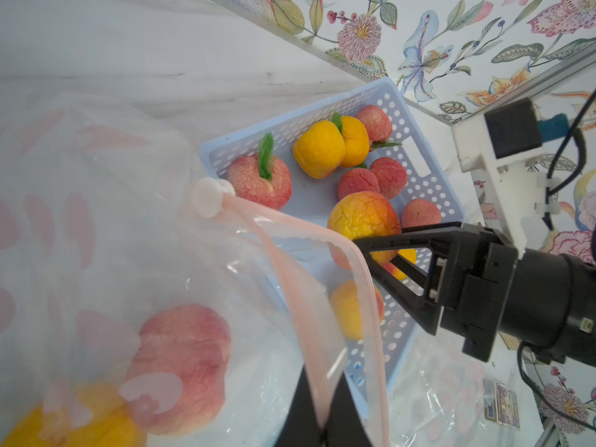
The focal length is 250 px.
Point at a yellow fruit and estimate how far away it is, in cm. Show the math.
Pixel: (319, 148)
Opposite edges: (302, 168), (339, 132)
Size in the image = √((339 − 302)² + (168 − 132)²) = 52 px
Real size ≈ 5.9 cm
Depth = focal length × real size ÷ size in the image = 250 × 5.9 ÷ 52 = 28.4 cm
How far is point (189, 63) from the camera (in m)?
0.287
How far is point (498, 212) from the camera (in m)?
0.161
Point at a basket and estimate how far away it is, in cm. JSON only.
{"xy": [239, 145], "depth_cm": 21.4}
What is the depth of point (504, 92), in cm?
67.0
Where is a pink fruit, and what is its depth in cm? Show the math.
Pixel: (390, 174)
Opposite edges: (382, 157), (398, 193)
Size in the image = √((398 − 382)² + (193 − 157)²) = 39 px
Real size ≈ 5.5 cm
Depth = focal length × real size ÷ size in the image = 250 × 5.5 ÷ 39 = 35.3 cm
